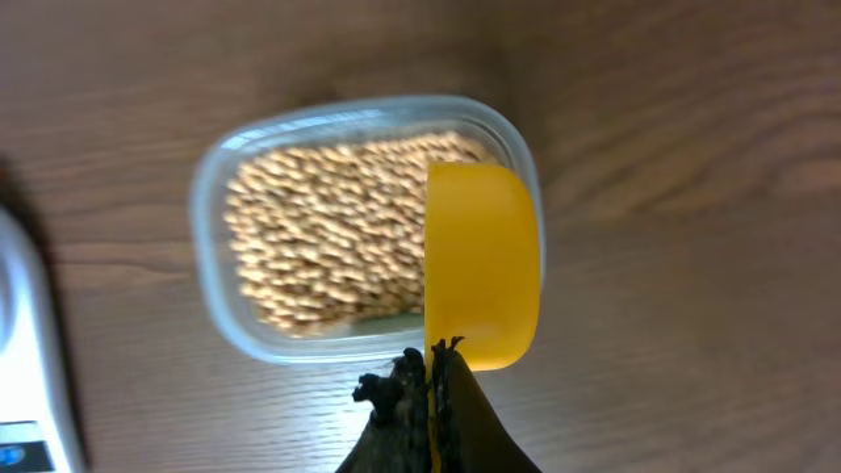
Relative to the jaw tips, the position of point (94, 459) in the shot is lower.
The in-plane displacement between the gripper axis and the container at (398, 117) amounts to 0.9 cm to the left and 3.8 cm up.
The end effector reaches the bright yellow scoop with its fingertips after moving 1.8 cm to the right, 2.0 cm up and 3.0 cm forward.
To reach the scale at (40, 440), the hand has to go left.
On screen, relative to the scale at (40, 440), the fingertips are higher.
